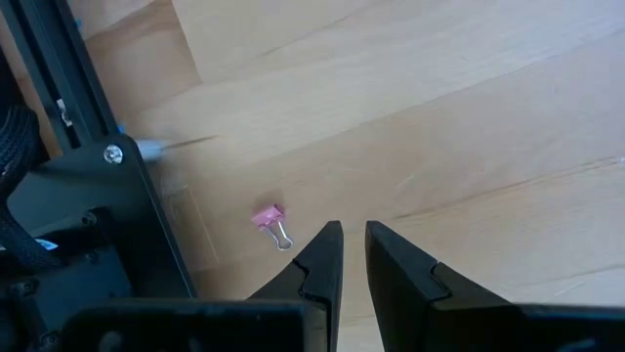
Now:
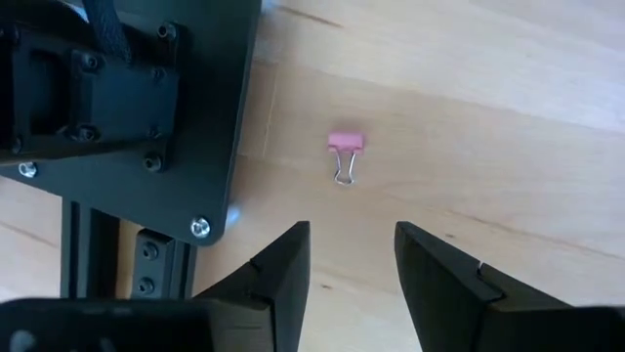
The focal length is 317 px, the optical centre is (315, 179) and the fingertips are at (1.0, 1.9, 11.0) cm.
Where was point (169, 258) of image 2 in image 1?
out of view
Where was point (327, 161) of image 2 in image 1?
[265, 238]
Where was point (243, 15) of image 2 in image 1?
[135, 174]
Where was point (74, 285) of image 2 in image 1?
out of view
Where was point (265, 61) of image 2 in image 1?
[177, 191]
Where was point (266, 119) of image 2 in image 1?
[204, 232]
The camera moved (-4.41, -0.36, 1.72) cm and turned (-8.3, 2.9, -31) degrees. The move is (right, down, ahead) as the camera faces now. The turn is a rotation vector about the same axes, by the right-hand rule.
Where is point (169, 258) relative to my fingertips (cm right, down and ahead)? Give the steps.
Match in image 1: out of view, so can't triangulate
Estimated depth ≈ 15.2 cm
Right of the camera = (x - centre x) · depth / focal length = (169 - 315) · 15.2 / 317 = -7.0 cm
Down from the camera = (y - centre y) · depth / focal length = (258 - 179) · 15.2 / 317 = 3.8 cm
From the fingertips = (right, down, depth) - fingertips = (-7.0, 3.8, 15.2) - (1.0, 1.9, 11.0) = (-8.0, 1.9, 4.2) cm
Would the fingertips close on that exact spot? no
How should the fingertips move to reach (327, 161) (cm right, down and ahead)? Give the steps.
Match in image 1: (265, 238)
Lens distortion: small
Corrected for the turn = (265, 238) rotated by (8.3, -2.9, 31) degrees = (238, 156)
Shift in x = 238 - 327 = -89 px
Pixels from centre = 238 - 315 = -77 px
Depth = (focal length · move right - pixels from centre · move ahead) / shift = (317 · (-4.41) - (-77) · 1.72) / (-89) = (-1397.97 - (-132.44)) / (-89) = -1265.53 / (-89) = 14.2 cm
Right of the camera = (x - centre x) · depth / focal length = (327 - 315) · 14.2 / 317 = 0.5 cm
Down from the camera = (y - centre y) · depth / focal length = (161 - 179) · 14.2 / 317 = -0.8 cm
From the fingertips = (right, down, depth) - fingertips = (0.5, -0.8, 14.2) - (1.0, 1.9, 11.0) = (-0.5, -2.7, 3.2) cm
Would the fingertips close on that exact spot? no
